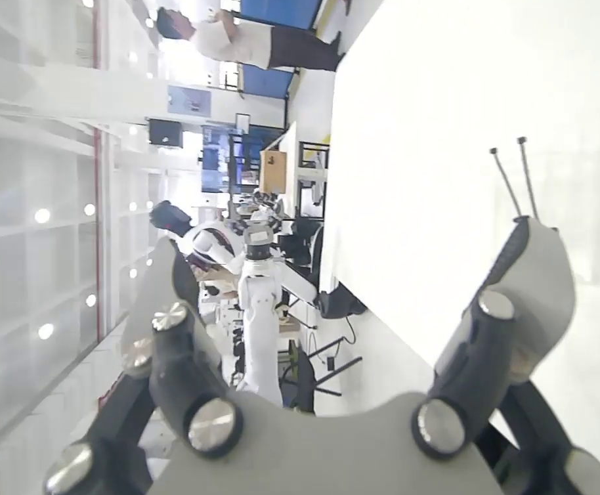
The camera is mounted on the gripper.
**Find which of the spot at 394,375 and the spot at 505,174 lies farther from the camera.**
spot at 394,375

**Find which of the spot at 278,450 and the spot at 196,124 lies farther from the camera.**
spot at 196,124

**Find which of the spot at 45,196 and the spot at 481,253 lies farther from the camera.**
spot at 45,196

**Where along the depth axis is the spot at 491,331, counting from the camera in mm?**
66

